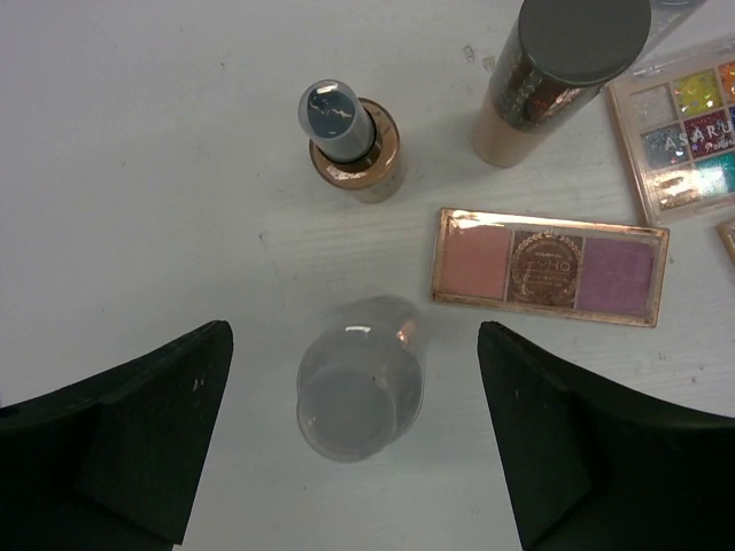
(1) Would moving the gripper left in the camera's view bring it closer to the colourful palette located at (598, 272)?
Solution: no
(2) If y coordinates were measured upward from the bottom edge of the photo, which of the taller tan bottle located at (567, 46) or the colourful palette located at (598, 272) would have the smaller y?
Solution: the colourful palette
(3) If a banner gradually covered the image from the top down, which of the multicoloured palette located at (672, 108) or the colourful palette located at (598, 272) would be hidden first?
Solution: the multicoloured palette
